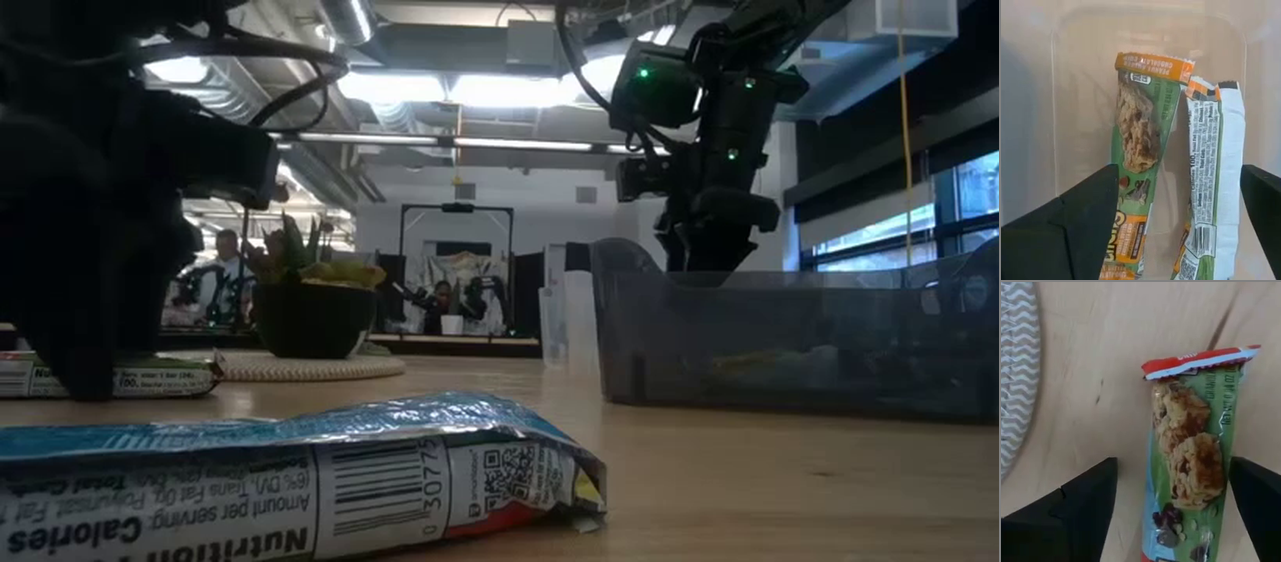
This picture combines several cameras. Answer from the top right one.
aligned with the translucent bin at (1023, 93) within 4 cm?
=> No.
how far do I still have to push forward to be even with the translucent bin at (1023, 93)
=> Roughly 51 mm.
